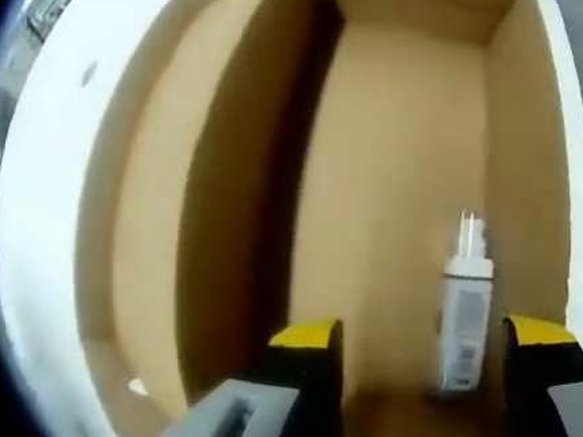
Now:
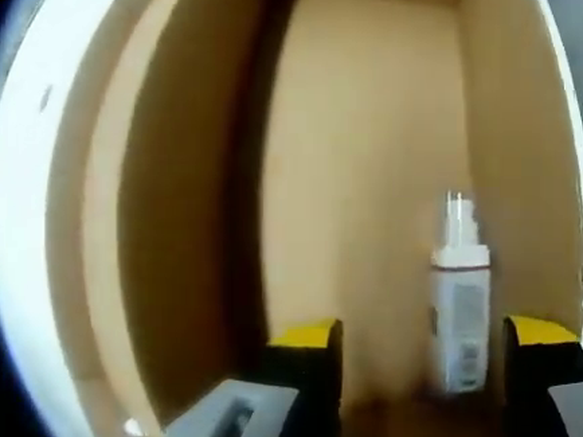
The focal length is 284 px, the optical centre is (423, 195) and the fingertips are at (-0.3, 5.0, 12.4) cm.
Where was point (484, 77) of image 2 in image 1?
[503, 113]
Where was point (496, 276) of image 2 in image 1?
[497, 287]
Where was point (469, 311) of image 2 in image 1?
[470, 315]
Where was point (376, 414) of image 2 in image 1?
[378, 404]
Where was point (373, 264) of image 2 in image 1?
[392, 268]
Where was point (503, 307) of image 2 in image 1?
[501, 313]
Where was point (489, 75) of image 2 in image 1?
[507, 112]
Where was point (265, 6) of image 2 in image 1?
[315, 28]
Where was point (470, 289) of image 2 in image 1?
[474, 296]
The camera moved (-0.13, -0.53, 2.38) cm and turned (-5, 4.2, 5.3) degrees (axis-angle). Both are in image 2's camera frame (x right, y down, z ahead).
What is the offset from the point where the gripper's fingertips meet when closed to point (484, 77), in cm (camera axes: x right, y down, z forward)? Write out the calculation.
In image 1: (503, 113)
Lens distortion: small
Corrected for the turn = (503, 113) rotated by (5, -4.2, -5.3) degrees = (474, 81)
Shift in x = 474 - 484 = -10 px
Pixels from centre = 474 - 423 = 51 px
Depth = (focal length * move right - pixels from centre * move ahead) / shift = (284 * (-0.13) - 51 * 2.38) / (-10) = (-36.92 - 121.38) / (-10) = -158.3 / (-10) = 15.8 cm
Right of the camera: about 3.6 cm
Down from the camera: about -7.1 cm
From the fingertips = (right, down, depth) - fingertips = (3.6, -7.1, 15.8) - (-0.3, 5.0, 12.4) = (3.9, -12.1, 3.4) cm
Would closing now pinch that exact spot? no
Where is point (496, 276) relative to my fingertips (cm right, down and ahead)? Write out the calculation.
In image 1: (497, 287)
Lens distortion: too large to triangulate
Depth by eye: about 13.8 cm
Right of the camera: about 3.7 cm
Down from the camera: about 4.2 cm
From the fingertips = (right, down, depth) - fingertips = (3.7, 4.2, 13.8) - (-0.3, 5.0, 12.4) = (4.0, -0.8, 1.4) cm
Would closing now pinch that exact spot? maybe
